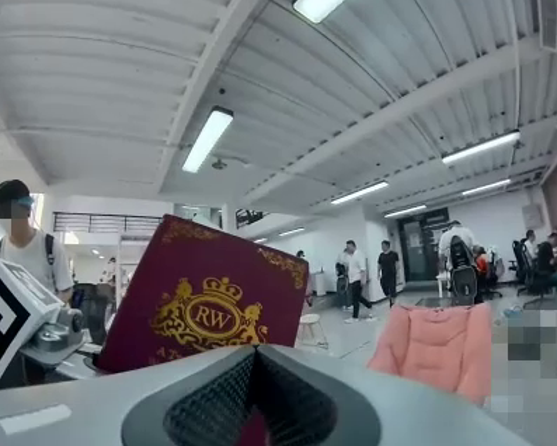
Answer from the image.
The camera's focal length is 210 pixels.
Input: So which is further, point (166,114) or point (176,247)?
Output: Point (166,114)
Input: So which is further, point (258,194) or point (124,104)?
Output: Point (258,194)
Input: So which is further, point (382,354) or point (272,355)?
Output: Point (382,354)
Input: Along the viewing direction, how far away is point (392,104) in m? Round it.
Output: 2.1 meters
Input: What is the Euclidean distance between point (166,114) and point (272,355) in m? Round it.
Output: 2.5 meters
